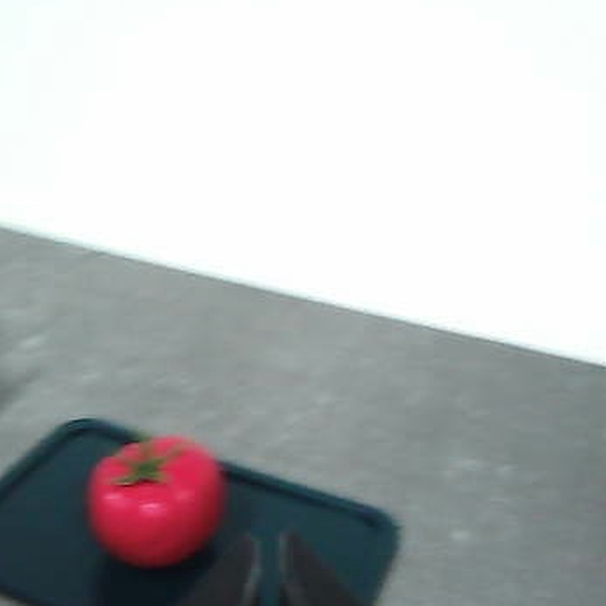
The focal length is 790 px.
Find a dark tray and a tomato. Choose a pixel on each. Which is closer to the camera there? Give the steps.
Dark tray: at (23, 540), depth ≈ 50.6 cm
Tomato: at (155, 494), depth ≈ 45.7 cm
Compare the depths: 45.7 < 50.6
Closer to the camera: tomato
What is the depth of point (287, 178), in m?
0.754
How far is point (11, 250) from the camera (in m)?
0.877
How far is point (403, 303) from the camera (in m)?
0.768
